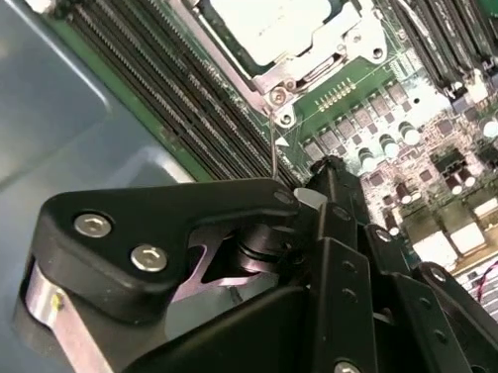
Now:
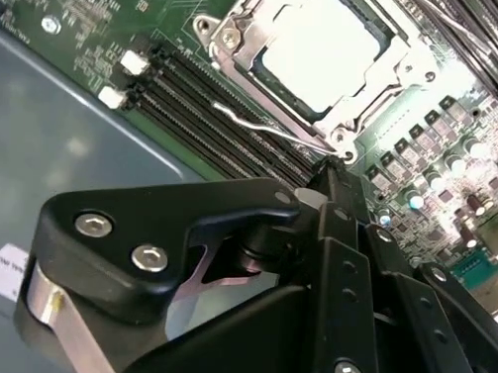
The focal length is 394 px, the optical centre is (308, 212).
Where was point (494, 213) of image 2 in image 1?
[420, 206]
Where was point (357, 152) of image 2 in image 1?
[296, 118]
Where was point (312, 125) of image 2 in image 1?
[252, 78]
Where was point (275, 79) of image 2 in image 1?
[221, 22]
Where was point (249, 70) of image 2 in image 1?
[195, 6]
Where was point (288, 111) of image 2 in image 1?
[230, 59]
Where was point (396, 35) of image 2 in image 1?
[349, 1]
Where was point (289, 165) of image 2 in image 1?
[225, 118]
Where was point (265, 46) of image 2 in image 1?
out of view
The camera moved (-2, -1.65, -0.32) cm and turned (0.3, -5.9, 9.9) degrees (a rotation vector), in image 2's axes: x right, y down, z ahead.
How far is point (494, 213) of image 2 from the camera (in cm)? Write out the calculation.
Same point in image 1: (420, 206)
Lens distortion: small
Corrected for the turn = (420, 206) rotated by (-0.3, 5.9, -9.9) degrees = (462, 184)
Disparity in x = 462 − 494 = -32 px
Pixels from centre = 462 − 308 = 154 px
Depth = (focal length × move right − pixels from centre × move ahead) / disparity = (394 × (-2) − 154 × (-0.32)) / (-32) = (-788 − (-49.28)) / (-32) = -738.72 / (-32) = 23.1 cm
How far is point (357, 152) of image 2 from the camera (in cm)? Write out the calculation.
Same point in image 1: (296, 118)
Lens distortion: small
Corrected for the turn = (296, 118) rotated by (-0.3, 5.9, -9.9) degrees = (321, 120)
Disparity in x = 321 − 357 = -36 px
Pixels from centre = 321 − 308 = 13 px
Depth = (focal length × move right − pixels from centre × move ahead) / disparity = (394 × (-2) − 13 × (-0.32)) / (-36) = (-788 − (-4.16)) / (-36) = -783.84 / (-36) = 21.8 cm
